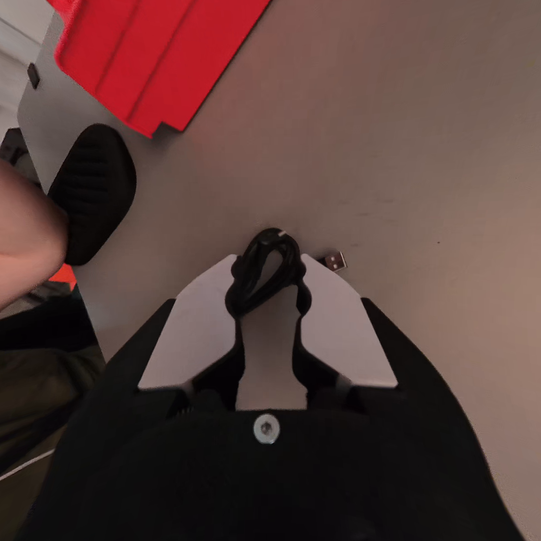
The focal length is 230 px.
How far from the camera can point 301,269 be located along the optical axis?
0.116 meters

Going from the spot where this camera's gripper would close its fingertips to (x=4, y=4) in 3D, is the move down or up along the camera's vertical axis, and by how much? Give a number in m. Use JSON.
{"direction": "up", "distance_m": 1.784}

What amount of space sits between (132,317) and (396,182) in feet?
0.970

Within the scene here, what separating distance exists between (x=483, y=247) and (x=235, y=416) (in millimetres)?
155

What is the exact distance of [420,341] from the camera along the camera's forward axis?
0.141 meters

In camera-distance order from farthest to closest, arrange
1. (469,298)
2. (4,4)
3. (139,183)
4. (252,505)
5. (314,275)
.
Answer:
1. (4,4)
2. (139,183)
3. (469,298)
4. (314,275)
5. (252,505)

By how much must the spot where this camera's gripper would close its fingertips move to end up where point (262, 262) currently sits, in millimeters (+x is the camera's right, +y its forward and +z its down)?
(-5, 34, 0)

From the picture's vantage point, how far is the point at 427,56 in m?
0.138

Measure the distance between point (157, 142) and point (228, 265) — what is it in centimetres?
21.4

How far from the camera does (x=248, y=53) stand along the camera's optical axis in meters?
0.195

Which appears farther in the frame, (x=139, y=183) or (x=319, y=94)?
(x=139, y=183)

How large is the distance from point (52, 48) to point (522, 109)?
1.930 feet

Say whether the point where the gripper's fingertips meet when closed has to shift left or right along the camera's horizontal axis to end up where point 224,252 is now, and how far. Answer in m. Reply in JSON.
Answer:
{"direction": "left", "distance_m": 0.041}

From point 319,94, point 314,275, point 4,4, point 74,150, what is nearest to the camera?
point 314,275

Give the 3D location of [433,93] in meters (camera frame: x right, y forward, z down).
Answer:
(0.098, 0.137, -0.107)

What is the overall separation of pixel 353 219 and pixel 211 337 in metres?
0.126

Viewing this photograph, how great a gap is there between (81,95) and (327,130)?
37.2 centimetres

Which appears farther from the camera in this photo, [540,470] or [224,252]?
[224,252]

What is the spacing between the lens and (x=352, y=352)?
72 millimetres

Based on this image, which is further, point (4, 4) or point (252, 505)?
point (4, 4)

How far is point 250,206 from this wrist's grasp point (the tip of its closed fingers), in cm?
7.1

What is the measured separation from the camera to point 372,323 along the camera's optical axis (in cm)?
8.3

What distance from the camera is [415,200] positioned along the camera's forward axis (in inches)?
5.57

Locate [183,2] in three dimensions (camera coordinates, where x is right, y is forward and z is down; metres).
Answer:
(-0.057, 0.150, -0.177)

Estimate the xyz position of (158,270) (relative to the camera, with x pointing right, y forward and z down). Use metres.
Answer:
(-0.123, 0.249, 0.000)

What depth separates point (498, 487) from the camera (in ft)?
0.409

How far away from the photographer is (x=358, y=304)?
9.1cm
